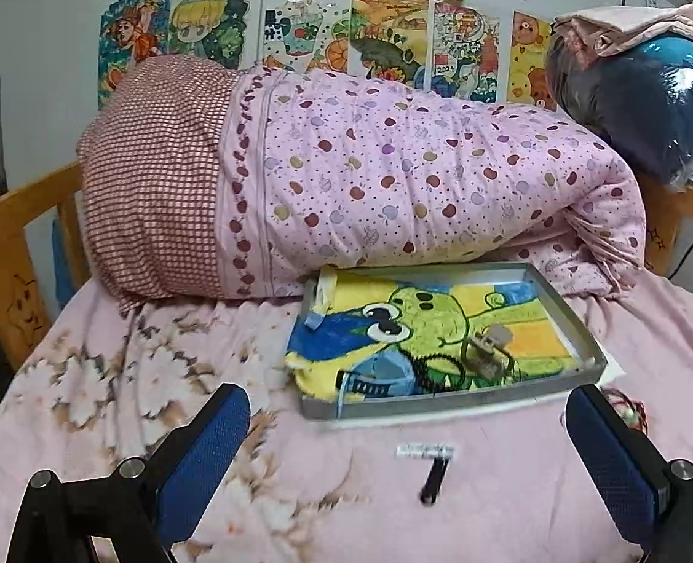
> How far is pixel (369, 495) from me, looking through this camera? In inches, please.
10.9 inches
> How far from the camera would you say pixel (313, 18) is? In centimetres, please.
93.4 centimetres
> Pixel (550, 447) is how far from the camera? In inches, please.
11.7 inches
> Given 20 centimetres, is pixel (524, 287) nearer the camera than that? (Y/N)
N
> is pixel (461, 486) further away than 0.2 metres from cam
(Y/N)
Y
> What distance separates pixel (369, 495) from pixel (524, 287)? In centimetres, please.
40.5 centimetres
